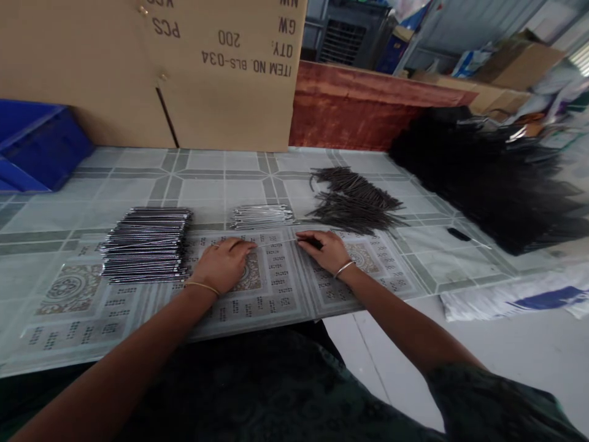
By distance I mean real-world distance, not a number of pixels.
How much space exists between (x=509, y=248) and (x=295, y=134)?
0.804 metres

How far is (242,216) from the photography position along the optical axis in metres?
0.448

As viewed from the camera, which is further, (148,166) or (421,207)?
(421,207)

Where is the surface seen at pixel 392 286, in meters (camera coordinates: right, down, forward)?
(0.203, 0.180, 0.395)

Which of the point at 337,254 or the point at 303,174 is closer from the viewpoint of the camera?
the point at 337,254

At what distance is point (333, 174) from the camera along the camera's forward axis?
0.606 metres

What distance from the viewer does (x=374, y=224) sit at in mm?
516

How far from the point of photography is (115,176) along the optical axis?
1.617 feet

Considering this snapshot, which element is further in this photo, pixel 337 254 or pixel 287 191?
pixel 287 191

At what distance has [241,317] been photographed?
31.2 centimetres

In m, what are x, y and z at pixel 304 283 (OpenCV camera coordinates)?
(0.019, 0.158, 0.368)

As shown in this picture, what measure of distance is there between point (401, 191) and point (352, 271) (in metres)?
0.487

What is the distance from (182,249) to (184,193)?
0.206m

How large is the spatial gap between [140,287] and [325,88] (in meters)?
0.785

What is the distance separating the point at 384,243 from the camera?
1.561 feet

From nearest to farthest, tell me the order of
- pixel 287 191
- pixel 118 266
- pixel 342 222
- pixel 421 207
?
pixel 118 266, pixel 342 222, pixel 287 191, pixel 421 207

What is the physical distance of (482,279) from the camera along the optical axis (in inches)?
17.97

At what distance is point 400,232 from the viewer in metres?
0.519

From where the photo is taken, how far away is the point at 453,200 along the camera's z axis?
65.6 cm

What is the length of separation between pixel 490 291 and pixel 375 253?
39.59 inches

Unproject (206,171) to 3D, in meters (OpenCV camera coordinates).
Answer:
(-0.252, -0.187, 0.566)

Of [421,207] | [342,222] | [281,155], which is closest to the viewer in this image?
[342,222]

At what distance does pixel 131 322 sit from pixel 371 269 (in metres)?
0.431
